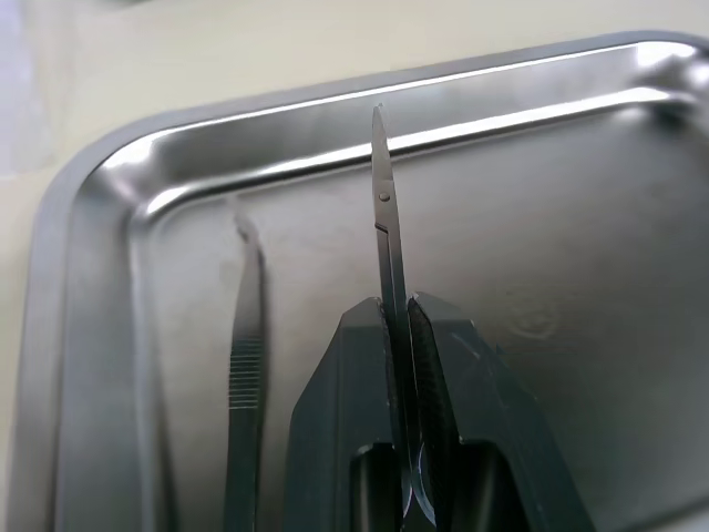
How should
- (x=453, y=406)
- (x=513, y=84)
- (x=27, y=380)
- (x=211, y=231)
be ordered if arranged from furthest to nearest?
(x=513, y=84) > (x=211, y=231) > (x=27, y=380) > (x=453, y=406)

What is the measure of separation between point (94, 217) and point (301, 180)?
2.99 inches

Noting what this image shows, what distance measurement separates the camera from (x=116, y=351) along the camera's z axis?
0.413 feet

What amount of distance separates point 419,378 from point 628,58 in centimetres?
22.2

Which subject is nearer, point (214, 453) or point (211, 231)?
point (214, 453)

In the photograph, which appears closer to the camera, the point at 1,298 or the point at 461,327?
the point at 461,327

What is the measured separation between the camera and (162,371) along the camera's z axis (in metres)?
0.130

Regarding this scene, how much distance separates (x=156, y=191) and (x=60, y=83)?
119mm

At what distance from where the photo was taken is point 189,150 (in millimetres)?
171

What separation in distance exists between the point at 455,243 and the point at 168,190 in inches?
4.43

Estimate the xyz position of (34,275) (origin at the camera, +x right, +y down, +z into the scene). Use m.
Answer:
(-0.099, 0.004, 0.133)

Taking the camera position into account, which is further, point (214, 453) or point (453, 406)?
point (214, 453)

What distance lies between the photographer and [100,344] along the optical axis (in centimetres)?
12.6

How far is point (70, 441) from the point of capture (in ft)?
0.359

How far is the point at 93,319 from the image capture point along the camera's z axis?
13.0cm

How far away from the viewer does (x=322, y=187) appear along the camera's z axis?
0.175 metres

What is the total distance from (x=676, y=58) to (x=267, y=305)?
0.234m

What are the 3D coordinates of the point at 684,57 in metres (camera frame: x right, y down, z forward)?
(0.165, -0.103, 0.217)

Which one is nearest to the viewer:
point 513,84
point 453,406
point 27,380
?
point 453,406

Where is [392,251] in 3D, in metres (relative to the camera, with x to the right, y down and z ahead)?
(0.008, -0.003, 0.100)

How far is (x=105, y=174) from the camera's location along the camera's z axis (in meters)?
0.160

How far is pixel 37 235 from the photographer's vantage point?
14.3 cm

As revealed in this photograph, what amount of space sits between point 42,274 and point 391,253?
0.366 feet
